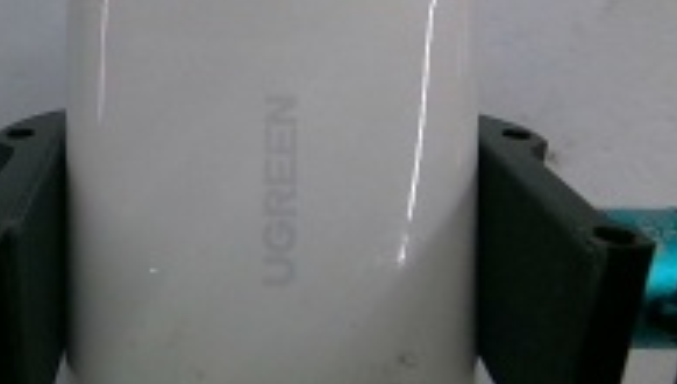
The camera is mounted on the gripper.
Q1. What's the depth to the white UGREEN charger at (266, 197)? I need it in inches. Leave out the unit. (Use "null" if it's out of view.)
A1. 3.6

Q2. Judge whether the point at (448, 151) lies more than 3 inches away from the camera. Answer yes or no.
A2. yes

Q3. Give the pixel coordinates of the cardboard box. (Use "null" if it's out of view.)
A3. null

